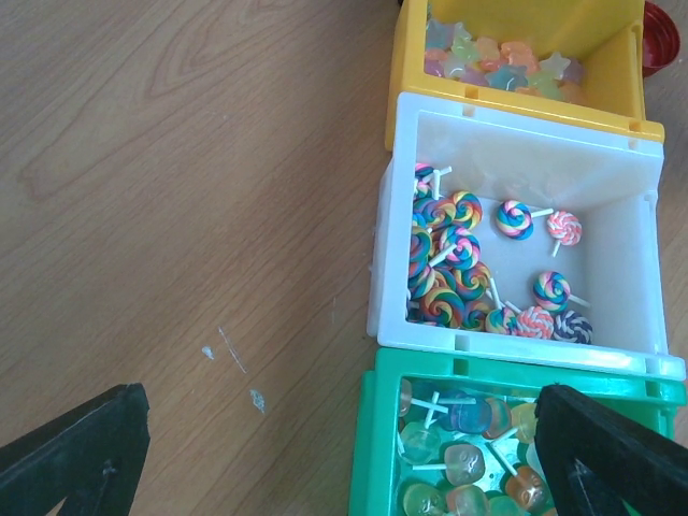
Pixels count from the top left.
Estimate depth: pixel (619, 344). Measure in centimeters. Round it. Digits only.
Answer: 24
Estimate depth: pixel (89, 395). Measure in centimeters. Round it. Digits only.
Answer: 22
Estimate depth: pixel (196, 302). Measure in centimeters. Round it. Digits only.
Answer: 24
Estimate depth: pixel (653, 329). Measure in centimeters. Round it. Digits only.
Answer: 23
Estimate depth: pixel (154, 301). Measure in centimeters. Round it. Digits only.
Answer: 23
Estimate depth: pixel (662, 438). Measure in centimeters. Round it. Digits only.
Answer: 7
